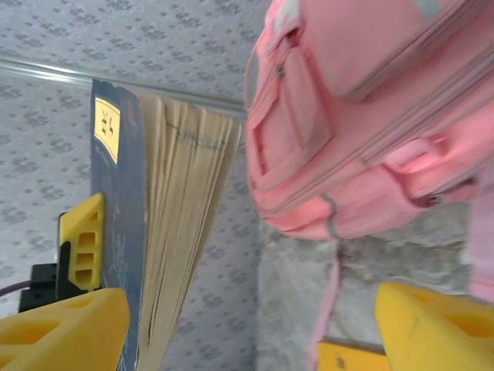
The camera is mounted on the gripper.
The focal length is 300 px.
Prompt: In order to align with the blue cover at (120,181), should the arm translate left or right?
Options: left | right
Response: left

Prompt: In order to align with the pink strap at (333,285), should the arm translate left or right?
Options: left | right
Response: right

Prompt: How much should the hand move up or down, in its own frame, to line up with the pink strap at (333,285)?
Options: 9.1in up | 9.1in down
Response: 9.1in down

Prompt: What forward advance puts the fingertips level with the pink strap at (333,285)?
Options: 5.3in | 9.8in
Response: 9.8in

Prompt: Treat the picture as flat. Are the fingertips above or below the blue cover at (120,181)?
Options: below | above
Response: below

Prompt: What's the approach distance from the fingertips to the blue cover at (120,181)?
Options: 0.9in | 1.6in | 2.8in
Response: 2.8in

